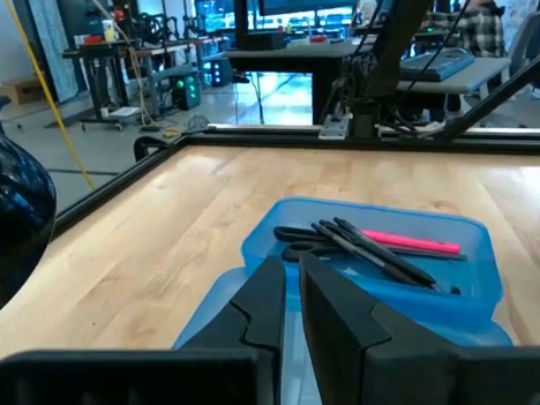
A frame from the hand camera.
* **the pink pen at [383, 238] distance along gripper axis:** 27.0cm
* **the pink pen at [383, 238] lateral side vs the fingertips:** right
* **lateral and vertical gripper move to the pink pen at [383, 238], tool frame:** 13.1cm right, then 12.0cm down
